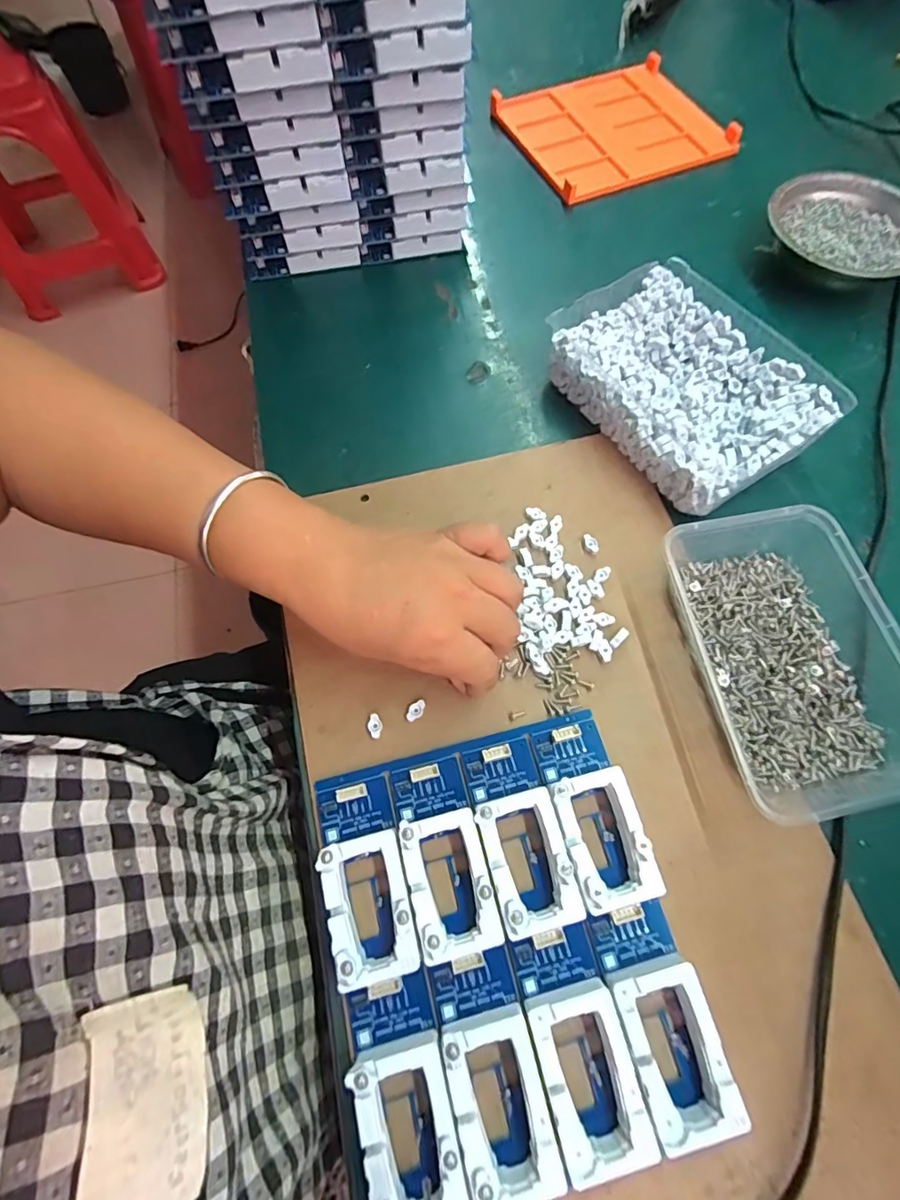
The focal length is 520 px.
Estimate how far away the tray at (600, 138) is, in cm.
51.7
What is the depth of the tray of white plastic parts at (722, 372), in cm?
36.8
